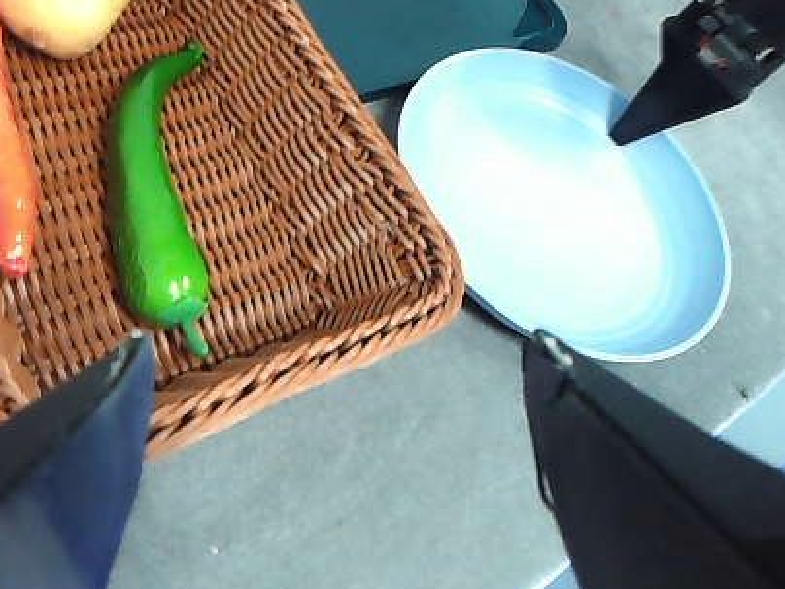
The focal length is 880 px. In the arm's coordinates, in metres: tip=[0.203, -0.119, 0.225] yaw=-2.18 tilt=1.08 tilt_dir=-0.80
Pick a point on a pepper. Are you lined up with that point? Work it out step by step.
Pepper: pixel (148, 214)
Where the gripper would land, going straight down: below the picture
Gap right in the picture ≈ -0.019 m
Gap up in the picture ≈ 0.145 m
Picture right, in the arm's axes = (cos(yaw), sin(yaw)) = (cos(-2.18), sin(-2.18)) = (-0.572, -0.820)
Picture up, in the arm's axes = (-sin(yaw), cos(yaw)) = (0.820, -0.572)
Move = gap right × picture right + gap up × picture up = -0.019 × (-0.572, -0.820) + 0.145 × (0.820, -0.572) = (0.130, -0.067) m
New position = tip + move = (0.203, -0.119) + (0.130, -0.067) = (0.333, -0.186) m
Distance to move = √(0.130² + (-0.067)²) = 0.146 m
Lined up (within 0.02 m)? 0.146 ≥ 0.02, so no
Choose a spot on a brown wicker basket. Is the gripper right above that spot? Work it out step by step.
Brown wicker basket: pixel (348, 228)
Where the gripper would land, going straight down: below the picture
Gap right in the picture ≈ 0.068 m
Gap up in the picture ≈ 0.168 m
Picture right, in the arm's axes = (cos(yaw), sin(yaw)) = (cos(-2.18), sin(-2.18)) = (-0.572, -0.820)
Picture up, in the arm's axes = (-sin(yaw), cos(yaw)) = (0.820, -0.572)
Move = gap right × picture right + gap up × picture up = 0.068 × (-0.572, -0.820) + 0.168 × (0.820, -0.572) = (0.099, -0.152) m
New position = tip + move = (0.203, -0.119) + (0.099, -0.152) = (0.302, -0.271) m
Distance to move = √(0.099² + (-0.152)²) = 0.181 m
Lined up (within 0.02 m)? 0.181 ≥ 0.02, so no
